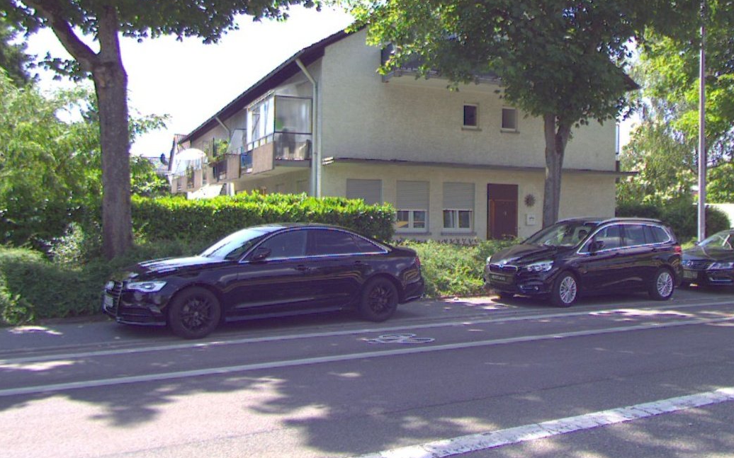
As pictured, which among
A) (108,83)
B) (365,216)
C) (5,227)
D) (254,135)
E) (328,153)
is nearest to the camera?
(108,83)

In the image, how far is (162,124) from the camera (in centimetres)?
1578

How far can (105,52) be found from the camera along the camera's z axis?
1175 centimetres

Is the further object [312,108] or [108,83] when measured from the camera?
[312,108]

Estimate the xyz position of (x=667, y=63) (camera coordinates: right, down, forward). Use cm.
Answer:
(912, -484, 2104)

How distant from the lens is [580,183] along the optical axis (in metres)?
26.6

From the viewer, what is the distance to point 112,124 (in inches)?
463

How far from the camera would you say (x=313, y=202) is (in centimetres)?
1769

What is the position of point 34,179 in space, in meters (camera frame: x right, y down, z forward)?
(-7.56, -1.08, 15.85)

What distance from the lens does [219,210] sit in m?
16.4

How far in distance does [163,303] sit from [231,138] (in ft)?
76.0

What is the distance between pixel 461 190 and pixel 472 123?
2352mm

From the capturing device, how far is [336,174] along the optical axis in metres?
22.8

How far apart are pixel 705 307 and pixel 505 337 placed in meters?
5.43

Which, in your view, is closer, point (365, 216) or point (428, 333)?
point (428, 333)

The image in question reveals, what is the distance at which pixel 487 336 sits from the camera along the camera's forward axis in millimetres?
8795

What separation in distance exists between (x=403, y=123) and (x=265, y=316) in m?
14.4

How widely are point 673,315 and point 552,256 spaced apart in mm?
2495

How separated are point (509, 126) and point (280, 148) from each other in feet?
27.4

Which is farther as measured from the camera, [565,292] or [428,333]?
[565,292]

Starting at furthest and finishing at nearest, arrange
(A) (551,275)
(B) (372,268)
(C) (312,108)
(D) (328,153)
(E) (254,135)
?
(E) (254,135)
(C) (312,108)
(D) (328,153)
(A) (551,275)
(B) (372,268)

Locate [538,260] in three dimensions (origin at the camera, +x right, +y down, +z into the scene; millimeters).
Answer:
(3132, 548, 12812)

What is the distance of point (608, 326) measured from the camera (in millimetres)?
9623
